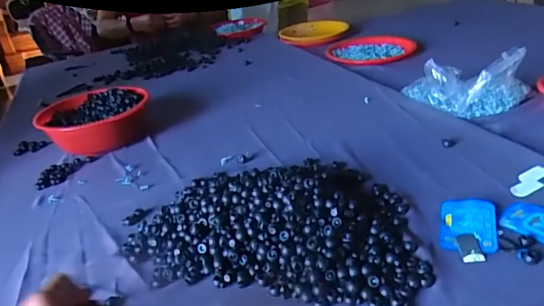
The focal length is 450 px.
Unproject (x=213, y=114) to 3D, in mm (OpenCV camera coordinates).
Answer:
(-139, -91, 1070)

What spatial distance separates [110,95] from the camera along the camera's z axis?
101.7cm

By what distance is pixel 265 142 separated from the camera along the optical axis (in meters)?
0.88

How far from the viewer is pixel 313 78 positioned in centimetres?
115.0

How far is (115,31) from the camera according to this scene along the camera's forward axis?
6.367 ft

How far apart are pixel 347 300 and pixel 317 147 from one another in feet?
1.27

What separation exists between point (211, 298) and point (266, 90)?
2.262 ft

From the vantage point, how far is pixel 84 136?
926mm

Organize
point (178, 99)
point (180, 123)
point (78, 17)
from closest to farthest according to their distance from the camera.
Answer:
1. point (180, 123)
2. point (178, 99)
3. point (78, 17)

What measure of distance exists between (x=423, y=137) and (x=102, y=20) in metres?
1.58

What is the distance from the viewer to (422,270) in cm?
51.7

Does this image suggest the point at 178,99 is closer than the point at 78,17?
Yes

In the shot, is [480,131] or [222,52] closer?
[480,131]

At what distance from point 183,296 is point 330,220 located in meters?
0.20

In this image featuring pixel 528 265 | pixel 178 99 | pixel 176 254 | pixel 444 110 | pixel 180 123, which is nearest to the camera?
pixel 528 265

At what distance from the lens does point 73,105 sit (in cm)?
103.0

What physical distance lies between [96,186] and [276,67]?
0.64 m

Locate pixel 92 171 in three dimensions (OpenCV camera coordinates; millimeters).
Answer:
(-349, 36, 883)

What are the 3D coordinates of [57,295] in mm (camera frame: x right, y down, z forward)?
(-165, 110, 350)

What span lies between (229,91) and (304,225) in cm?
68.4

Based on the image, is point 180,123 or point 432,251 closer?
point 432,251

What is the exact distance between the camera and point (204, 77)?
4.377 feet

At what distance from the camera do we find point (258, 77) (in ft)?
4.07
